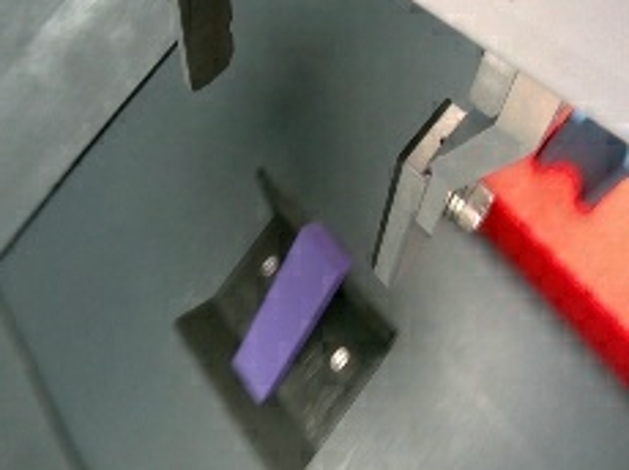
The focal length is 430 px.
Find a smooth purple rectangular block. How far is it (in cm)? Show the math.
Position in the image: (313, 266)
Edges: (265, 299), (314, 329)
Apparent span = √((314 − 265)² + (329 − 299)²) = 57 px
Real span ≈ 3.6 cm
Distance = focal length × real span / apparent span = 430 × 3.6 / 57 = 27.2 cm
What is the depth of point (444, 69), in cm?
35.6
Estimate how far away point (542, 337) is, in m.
0.298
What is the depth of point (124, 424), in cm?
34.5
